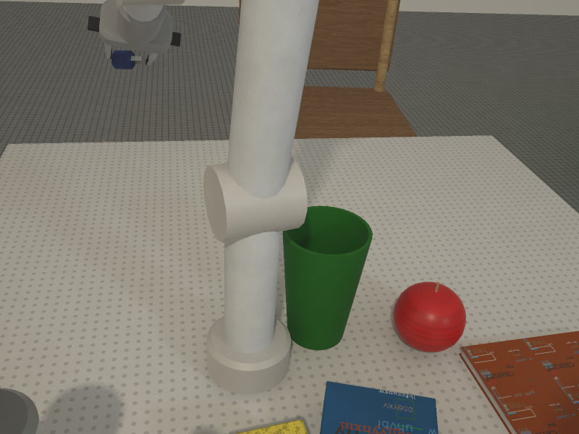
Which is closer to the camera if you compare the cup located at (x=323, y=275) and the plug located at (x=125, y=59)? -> The cup.
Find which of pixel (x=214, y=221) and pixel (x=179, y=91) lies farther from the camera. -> Pixel (x=179, y=91).
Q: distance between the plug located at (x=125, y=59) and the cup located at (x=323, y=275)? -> ~0.505 metres.
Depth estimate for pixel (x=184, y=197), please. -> ~0.714 metres.
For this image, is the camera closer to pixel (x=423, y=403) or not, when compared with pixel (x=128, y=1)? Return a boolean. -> True
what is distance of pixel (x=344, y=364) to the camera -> ~0.497 metres.
